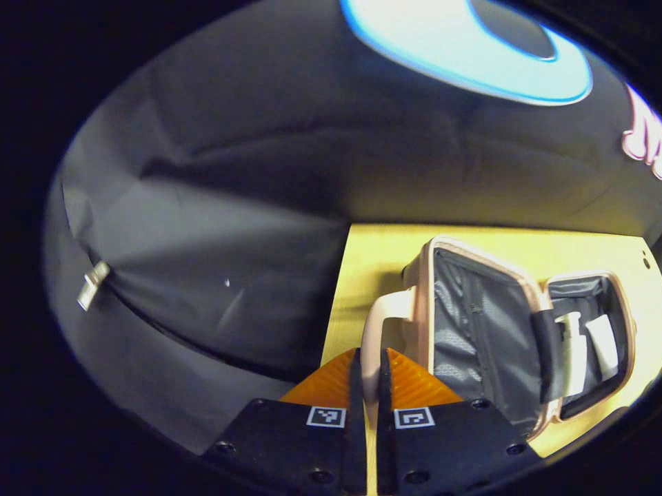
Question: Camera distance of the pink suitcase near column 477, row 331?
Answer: About 21.2 cm.

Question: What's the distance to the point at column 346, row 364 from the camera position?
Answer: Roughly 11.3 cm from the viewpoint.

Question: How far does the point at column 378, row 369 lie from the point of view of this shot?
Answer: Close to 10.8 cm.

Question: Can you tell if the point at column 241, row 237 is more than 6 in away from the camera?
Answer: yes

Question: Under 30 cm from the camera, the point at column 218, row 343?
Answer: no

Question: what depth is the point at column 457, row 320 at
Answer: The camera is 22.3 cm from the point at column 457, row 320.

